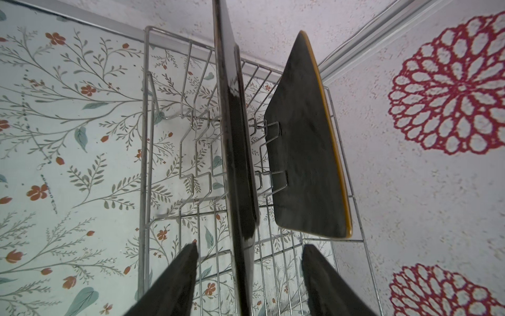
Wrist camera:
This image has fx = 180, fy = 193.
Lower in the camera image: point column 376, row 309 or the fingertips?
Point column 376, row 309.
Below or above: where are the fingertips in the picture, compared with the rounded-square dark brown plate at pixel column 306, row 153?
Below.
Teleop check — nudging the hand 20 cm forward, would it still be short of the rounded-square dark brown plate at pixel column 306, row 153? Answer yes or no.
No.
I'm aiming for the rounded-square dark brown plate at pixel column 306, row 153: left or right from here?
Right.
